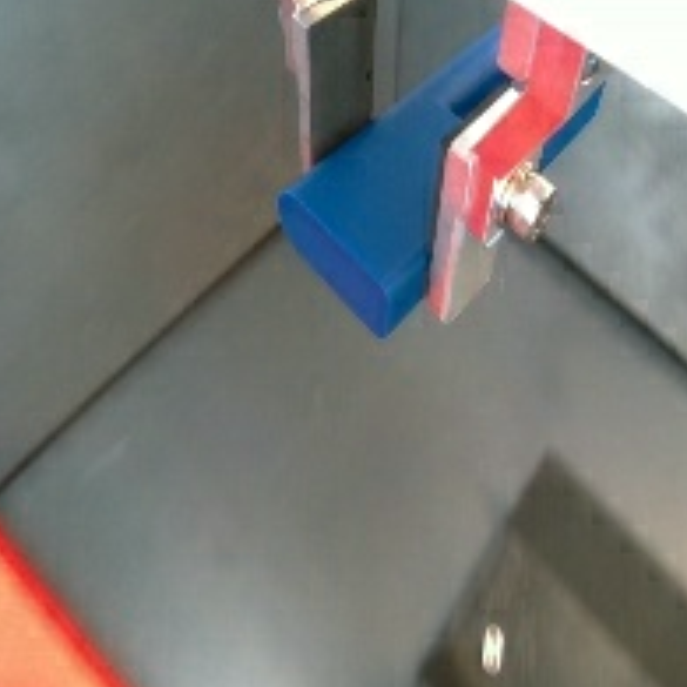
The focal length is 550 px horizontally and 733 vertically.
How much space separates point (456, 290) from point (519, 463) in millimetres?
220

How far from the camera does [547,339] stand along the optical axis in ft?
1.171

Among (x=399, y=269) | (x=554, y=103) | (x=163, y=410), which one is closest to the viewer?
(x=554, y=103)

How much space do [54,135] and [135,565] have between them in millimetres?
177

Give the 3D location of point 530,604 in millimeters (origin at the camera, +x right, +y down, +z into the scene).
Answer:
(97, 101, 284)

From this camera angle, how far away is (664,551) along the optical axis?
0.304 meters

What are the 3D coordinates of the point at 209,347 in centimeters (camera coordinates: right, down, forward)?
(-8.3, 0.1, 34.5)

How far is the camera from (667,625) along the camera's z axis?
0.264 metres

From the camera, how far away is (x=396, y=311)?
5.21 inches

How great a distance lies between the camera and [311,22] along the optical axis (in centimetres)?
12.7

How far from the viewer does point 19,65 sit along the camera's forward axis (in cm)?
28.5

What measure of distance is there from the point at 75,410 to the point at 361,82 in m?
0.246

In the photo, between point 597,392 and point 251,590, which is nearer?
point 251,590

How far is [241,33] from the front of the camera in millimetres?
349

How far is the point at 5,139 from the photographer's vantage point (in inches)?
11.20

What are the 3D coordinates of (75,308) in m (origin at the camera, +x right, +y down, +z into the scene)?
(-0.150, -0.015, 0.311)

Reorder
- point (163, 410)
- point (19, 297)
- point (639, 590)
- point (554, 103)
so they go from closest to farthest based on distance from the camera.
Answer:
point (554, 103)
point (639, 590)
point (19, 297)
point (163, 410)

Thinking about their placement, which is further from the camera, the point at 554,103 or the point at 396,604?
the point at 396,604

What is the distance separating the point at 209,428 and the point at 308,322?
79 mm

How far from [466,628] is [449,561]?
0.093 ft

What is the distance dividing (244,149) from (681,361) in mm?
303

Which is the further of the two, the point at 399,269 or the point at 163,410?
the point at 163,410

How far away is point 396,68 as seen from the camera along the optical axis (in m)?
0.422
